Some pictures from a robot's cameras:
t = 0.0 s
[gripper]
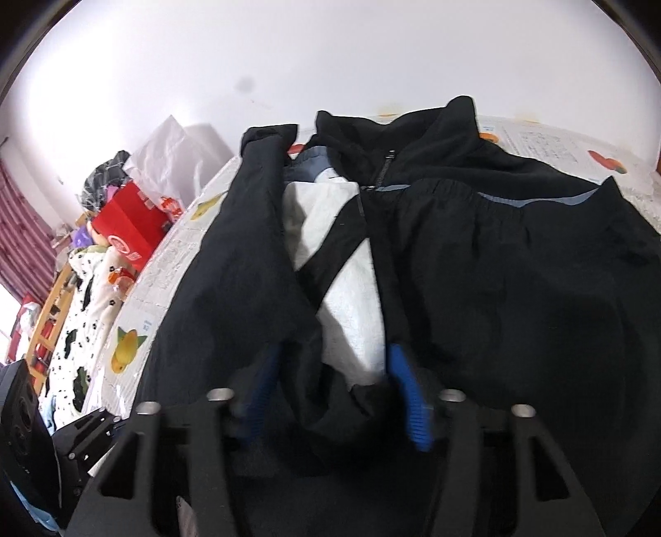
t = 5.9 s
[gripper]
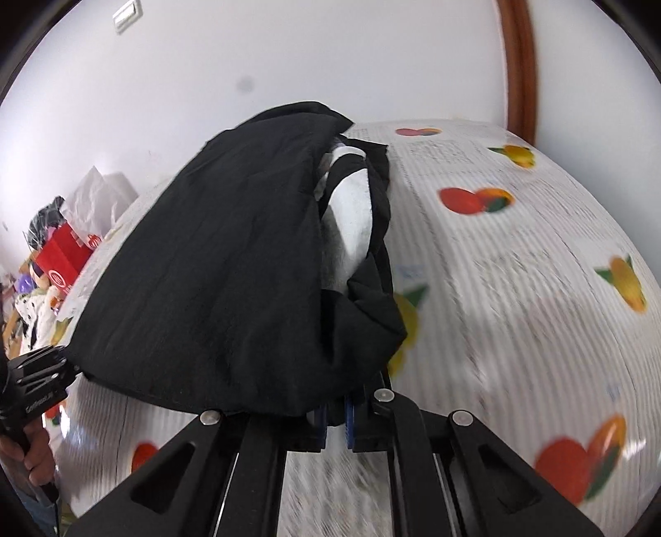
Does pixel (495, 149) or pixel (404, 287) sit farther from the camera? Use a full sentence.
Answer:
Between pixel (495, 149) and pixel (404, 287), the one lying at greater depth is pixel (495, 149).
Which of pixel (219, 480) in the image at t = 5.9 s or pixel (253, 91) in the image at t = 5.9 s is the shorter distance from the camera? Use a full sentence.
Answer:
In the depth comparison of pixel (219, 480) in the image at t = 5.9 s and pixel (253, 91) in the image at t = 5.9 s, the closer one is pixel (219, 480) in the image at t = 5.9 s.
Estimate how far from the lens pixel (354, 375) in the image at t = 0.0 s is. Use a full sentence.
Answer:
In camera coordinates, pixel (354, 375) in the image at t = 0.0 s has a depth of 0.107 m.
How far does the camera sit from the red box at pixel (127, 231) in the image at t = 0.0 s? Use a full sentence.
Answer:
The camera's distance to the red box at pixel (127, 231) in the image at t = 0.0 s comes out to 0.517 m.
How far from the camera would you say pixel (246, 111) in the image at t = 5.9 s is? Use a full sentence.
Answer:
The distance between the lens and pixel (246, 111) in the image at t = 5.9 s is 0.428 m.
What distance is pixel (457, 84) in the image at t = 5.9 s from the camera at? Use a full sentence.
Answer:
Pixel (457, 84) in the image at t = 5.9 s lies at roughly 0.374 m from the camera.
